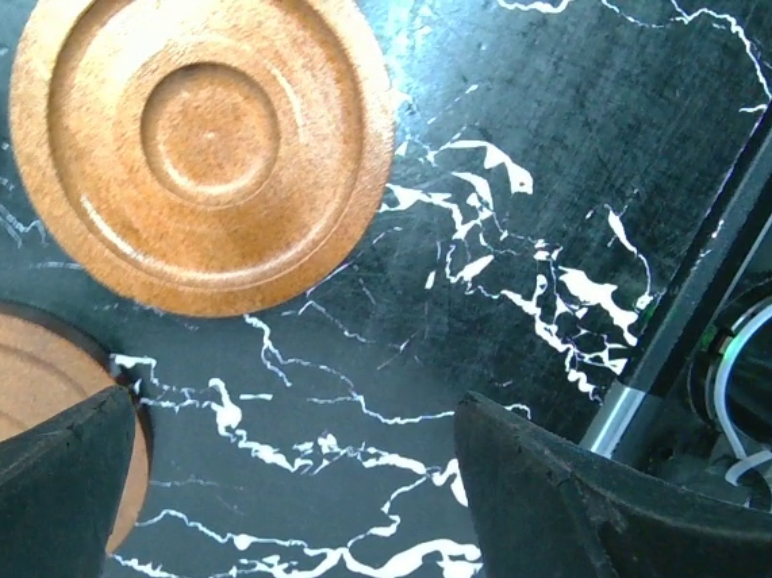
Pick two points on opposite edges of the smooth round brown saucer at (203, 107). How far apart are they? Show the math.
Physical span ~ 10.8 cm
Edges: (16, 158), (391, 158)
Span in pixels = 391 - 16 = 375 px
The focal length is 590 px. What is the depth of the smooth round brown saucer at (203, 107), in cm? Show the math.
Depth = focal length * physical span / span in pixels = 590 * 10.8 / 375 = 17.0 cm
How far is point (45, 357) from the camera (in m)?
0.181
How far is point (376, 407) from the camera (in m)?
0.219
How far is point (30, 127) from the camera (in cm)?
16.0
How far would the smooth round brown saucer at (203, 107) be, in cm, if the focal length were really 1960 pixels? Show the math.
Depth = focal length * physical span / span in pixels = 1960 * 10.8 / 375 = 56.4 cm
